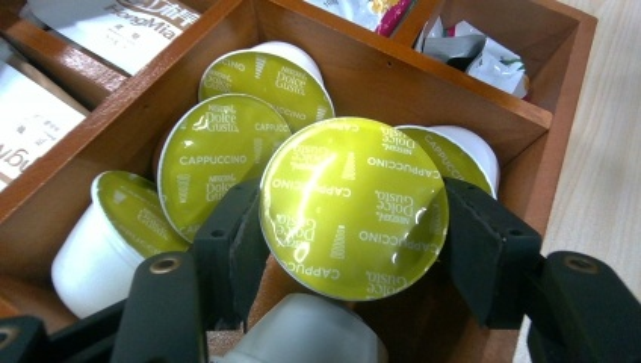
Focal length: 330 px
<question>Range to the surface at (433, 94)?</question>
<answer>Roughly 4.8 inches.</answer>
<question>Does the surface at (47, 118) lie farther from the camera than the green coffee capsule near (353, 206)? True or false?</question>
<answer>True.</answer>
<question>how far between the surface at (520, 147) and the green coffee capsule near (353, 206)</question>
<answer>Roughly 3.0 inches.</answer>
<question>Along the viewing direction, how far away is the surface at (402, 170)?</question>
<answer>Roughly 3.4 inches.</answer>
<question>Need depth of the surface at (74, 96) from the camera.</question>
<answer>Roughly 4.6 inches.</answer>
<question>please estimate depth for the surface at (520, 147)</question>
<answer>Roughly 4.6 inches.</answer>
